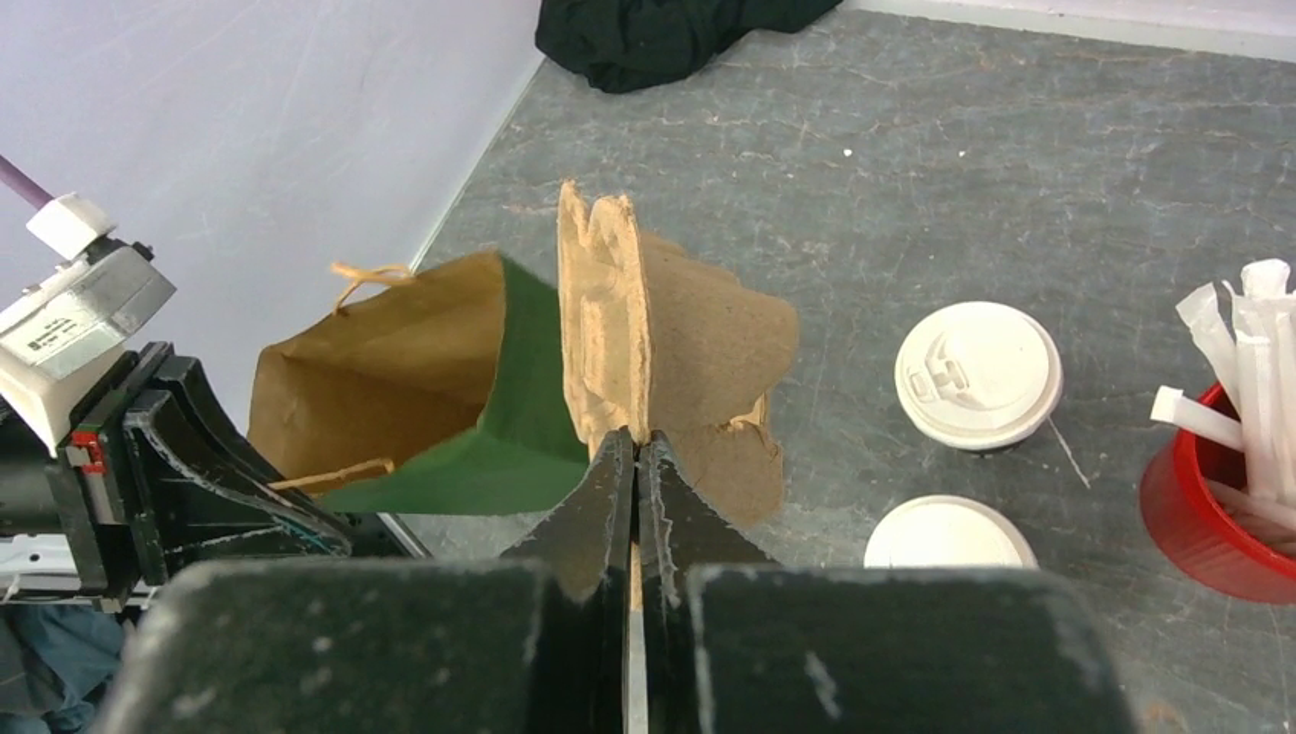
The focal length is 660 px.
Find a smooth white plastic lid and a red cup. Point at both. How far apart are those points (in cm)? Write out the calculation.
Smooth white plastic lid: at (978, 363), depth ≈ 38.6 cm
Red cup: at (1208, 546), depth ≈ 32.3 cm
Offset across the image ≈ 12.2 cm
Depth offset = 38.6 − 32.3 = 6.3 cm
Distance = √(offset across the image² + depth offset²) = √(12.2² + 6.3²) = 13.7 cm
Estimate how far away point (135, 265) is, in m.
0.255
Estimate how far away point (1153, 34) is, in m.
0.509
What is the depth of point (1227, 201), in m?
0.451
